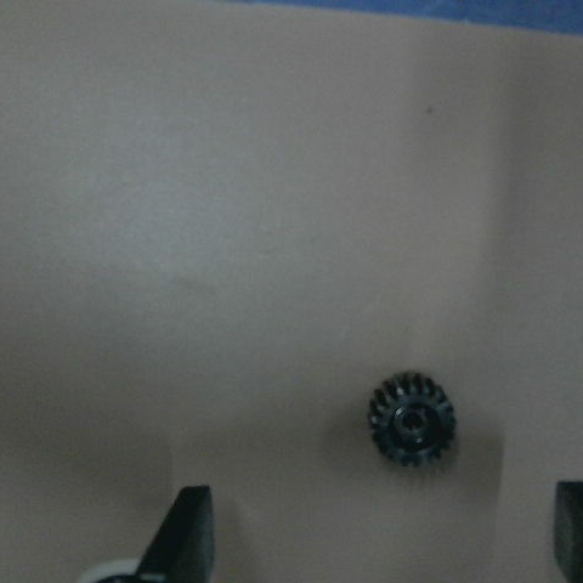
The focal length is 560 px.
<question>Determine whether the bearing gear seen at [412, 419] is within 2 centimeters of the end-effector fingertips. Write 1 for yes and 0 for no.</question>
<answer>0</answer>
